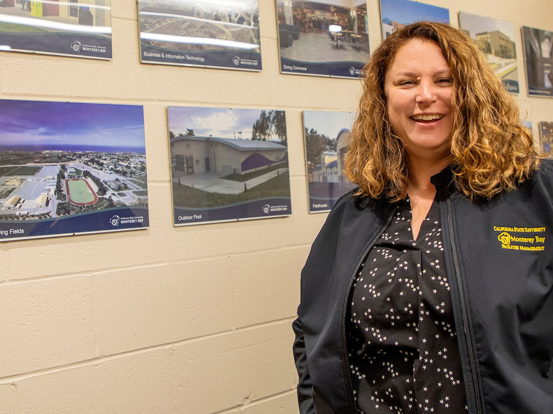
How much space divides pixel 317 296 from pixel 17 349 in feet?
2.64

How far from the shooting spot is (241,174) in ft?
6.22

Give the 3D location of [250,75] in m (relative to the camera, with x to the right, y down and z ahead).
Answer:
(-0.09, -0.47, 1.95)

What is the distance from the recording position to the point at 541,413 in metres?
1.02

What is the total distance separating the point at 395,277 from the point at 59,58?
3.65 ft

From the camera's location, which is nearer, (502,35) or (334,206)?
(334,206)

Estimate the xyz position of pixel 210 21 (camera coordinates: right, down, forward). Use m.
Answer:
(-0.22, -0.63, 1.85)

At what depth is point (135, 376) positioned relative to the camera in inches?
64.0

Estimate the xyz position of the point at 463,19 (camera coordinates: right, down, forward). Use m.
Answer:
(0.90, -0.91, 2.69)

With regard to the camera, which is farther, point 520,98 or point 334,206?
point 520,98

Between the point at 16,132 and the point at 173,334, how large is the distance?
75 cm

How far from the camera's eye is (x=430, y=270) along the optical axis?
1143mm

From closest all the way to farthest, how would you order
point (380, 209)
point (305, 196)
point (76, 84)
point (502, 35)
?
point (380, 209) → point (76, 84) → point (305, 196) → point (502, 35)

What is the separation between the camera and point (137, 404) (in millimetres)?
1624

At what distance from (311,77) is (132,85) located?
72cm

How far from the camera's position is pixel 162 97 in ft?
5.73

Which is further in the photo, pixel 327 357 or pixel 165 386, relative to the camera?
pixel 165 386

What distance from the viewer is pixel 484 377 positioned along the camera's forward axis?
1034mm

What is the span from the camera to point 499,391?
1.02 m

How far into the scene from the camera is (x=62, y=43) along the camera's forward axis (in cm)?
156

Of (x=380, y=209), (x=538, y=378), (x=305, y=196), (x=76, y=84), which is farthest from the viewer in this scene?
(x=305, y=196)

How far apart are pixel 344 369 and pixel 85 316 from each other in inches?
30.6

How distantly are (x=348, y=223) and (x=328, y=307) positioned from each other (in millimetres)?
214
